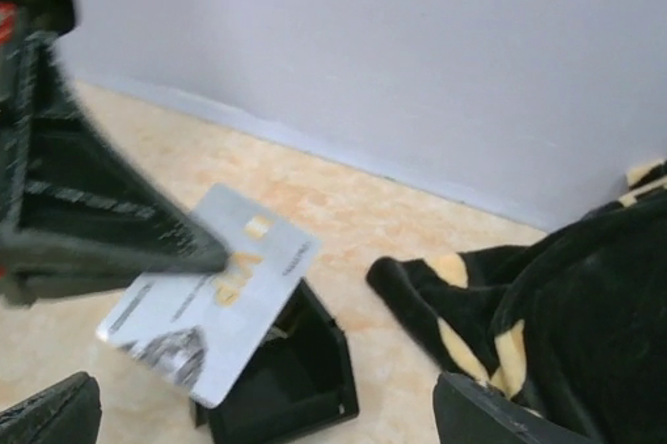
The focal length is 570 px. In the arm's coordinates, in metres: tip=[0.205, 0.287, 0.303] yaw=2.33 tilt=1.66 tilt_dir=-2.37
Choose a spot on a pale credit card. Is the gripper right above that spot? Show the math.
Pale credit card: at (189, 321)
Where the gripper would land: below the picture
Error right in the picture: about -0.030 m
Error up in the picture: about 0.059 m
Picture right, in the arm's axes = (cos(yaw), sin(yaw)) = (cos(2.33), sin(2.33)) = (-0.688, 0.725)
Picture up, in the arm's axes = (-sin(yaw), cos(yaw)) = (-0.725, -0.688)
Move = error right * picture right + error up * picture up = -0.030 * (-0.688, 0.725) + 0.059 * (-0.725, -0.688) = (-0.022, -0.062) m
Target = tip + move = (0.205, 0.287) + (-0.022, -0.062) = (0.183, 0.225) m
Length of the move = sqrt((-0.022)^2 + (-0.062)^2) = 0.066 m
Lined up (within 0.02 m)? 0.066 >= 0.02, so no
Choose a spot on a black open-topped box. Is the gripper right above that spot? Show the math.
Black open-topped box: at (302, 351)
Where the gripper would land: below the picture
Error right in the picture: about 0.038 m
Error up in the picture: about 0.238 m
Picture right, in the arm's axes = (cos(yaw), sin(yaw)) = (cos(2.33), sin(2.33)) = (-0.688, 0.725)
Picture up, in the arm's axes = (-sin(yaw), cos(yaw)) = (-0.725, -0.688)
Move = error right * picture right + error up * picture up = 0.038 * (-0.688, 0.725) + 0.238 * (-0.725, -0.688) = (-0.199, -0.136) m
Target = tip + move = (0.205, 0.287) + (-0.199, -0.136) = (0.006, 0.151) m
Length of the move = sqrt((-0.199)^2 + (-0.136)^2) = 0.241 m
Lined up (within 0.02 m)? 0.241 >= 0.02, so no
